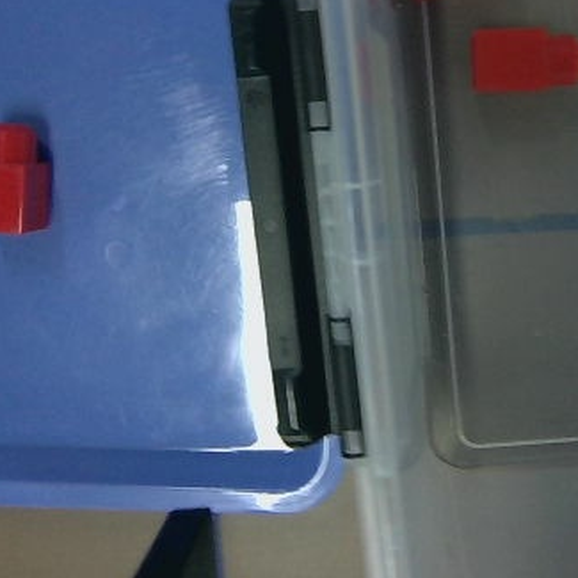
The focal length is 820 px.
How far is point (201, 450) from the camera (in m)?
0.479
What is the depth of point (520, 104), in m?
0.453
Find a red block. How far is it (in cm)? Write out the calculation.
Pixel: (8, 182)
Edges: (6, 233), (11, 125)
Size in the image = sqrt((11 - 6)^2 + (233 - 125)^2) = 108 px
Actual size ≈ 5.8 cm
Distance = focal length * actual size / size in the image = 820 * 5.8 / 108 = 44.0 cm
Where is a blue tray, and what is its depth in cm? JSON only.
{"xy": [79, 363], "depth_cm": 47.5}
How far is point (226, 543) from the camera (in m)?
0.487
